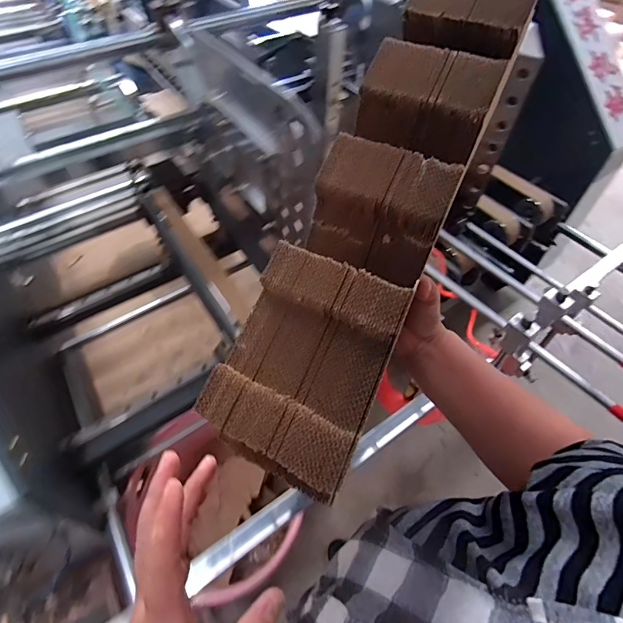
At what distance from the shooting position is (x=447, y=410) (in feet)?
1.415

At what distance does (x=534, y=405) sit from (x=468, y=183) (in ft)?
2.331

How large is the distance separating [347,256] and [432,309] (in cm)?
15.7

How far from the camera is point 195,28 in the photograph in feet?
2.441

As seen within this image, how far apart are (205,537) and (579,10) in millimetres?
1789

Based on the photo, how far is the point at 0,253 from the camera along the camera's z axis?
1.213 metres

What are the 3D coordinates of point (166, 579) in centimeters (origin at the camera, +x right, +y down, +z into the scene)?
(-8.3, 15.0, 23.6)

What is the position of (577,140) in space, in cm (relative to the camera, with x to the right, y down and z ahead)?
(84.3, -54.8, 124.0)

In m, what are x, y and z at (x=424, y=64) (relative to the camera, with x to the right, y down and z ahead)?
(0.080, -0.176, 0.268)

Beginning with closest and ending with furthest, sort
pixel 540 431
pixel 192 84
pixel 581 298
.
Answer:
pixel 540 431 → pixel 581 298 → pixel 192 84

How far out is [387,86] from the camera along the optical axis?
0.873 feet

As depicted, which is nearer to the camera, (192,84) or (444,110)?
(444,110)

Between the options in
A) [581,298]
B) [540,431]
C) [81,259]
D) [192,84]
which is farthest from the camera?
[81,259]

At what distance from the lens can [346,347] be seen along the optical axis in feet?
0.770

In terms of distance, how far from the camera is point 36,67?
5.324 ft

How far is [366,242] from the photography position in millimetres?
278

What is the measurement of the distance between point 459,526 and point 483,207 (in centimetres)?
94.3

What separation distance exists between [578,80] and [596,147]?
8.22 inches

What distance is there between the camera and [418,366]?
0.432 metres

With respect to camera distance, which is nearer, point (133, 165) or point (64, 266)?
point (133, 165)

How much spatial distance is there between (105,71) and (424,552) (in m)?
2.365

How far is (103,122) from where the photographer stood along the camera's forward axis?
183.8cm

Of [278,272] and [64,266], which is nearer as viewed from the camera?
[278,272]
